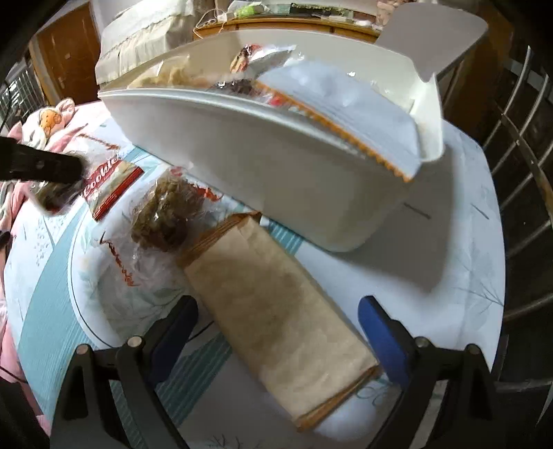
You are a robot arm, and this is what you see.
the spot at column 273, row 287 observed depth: 112 mm
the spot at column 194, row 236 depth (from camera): 128 mm
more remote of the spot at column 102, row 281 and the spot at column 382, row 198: the spot at column 102, row 281
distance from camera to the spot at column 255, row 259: 119 mm
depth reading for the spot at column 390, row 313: 113 mm
